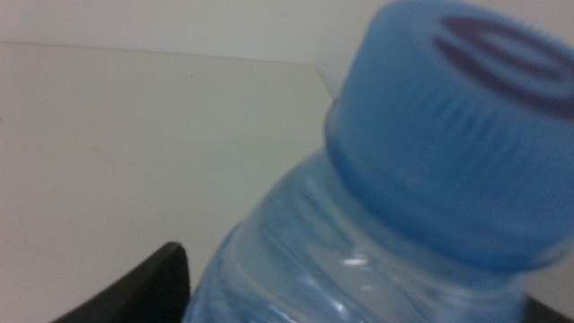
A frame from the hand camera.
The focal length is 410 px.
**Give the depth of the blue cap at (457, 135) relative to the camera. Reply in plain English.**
It's roughly 0.298 metres from the lens.

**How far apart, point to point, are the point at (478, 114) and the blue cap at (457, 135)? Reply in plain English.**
Close to 0.025 metres.

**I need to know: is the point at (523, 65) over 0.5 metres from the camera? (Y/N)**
N

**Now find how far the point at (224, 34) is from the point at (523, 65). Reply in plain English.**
Close to 0.247 metres.

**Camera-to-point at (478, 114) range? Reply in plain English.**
Depth: 0.305 metres.

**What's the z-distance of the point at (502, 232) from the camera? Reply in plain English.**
I'd estimate 0.281 metres.

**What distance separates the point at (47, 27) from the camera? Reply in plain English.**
Roughly 0.294 metres from the viewpoint.

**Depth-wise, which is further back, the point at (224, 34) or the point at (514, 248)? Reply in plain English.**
That's the point at (224, 34).

